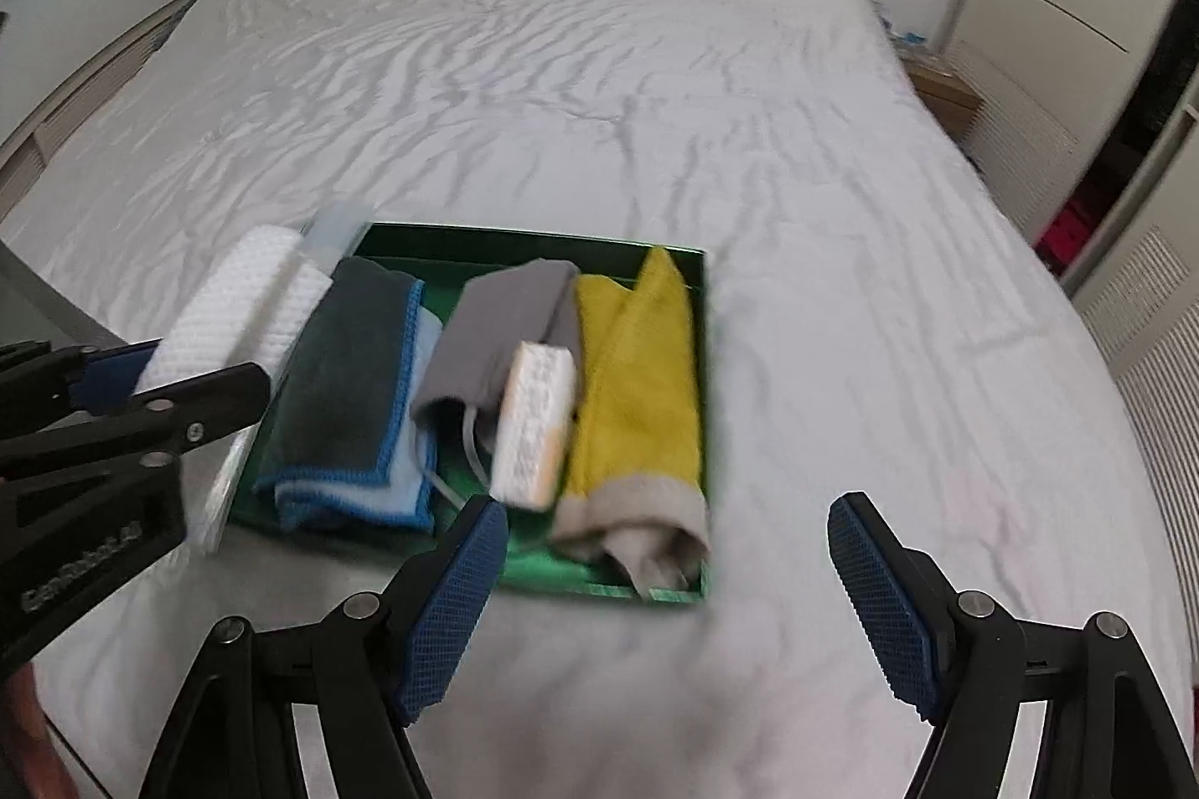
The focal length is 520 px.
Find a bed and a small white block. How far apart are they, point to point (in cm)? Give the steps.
Bed: at (576, 85), depth ~ 44.8 cm
Small white block: at (534, 429), depth ~ 17.8 cm
Offset in the image plane ~ 29.0 cm
Depth offset = 44.8 - 17.8 = 27.0 cm
Straight-line distance = sqrt(offset in the image plane**2 + depth offset**2) = sqrt(29.0**2 + 27.0**2) = 39.6 cm
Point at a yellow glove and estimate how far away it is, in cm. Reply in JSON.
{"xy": [635, 378], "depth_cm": 20.2}
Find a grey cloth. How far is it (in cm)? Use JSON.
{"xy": [501, 328], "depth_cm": 20.8}
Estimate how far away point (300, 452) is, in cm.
16.6
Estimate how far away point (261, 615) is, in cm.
14.4
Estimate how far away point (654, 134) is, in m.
0.404
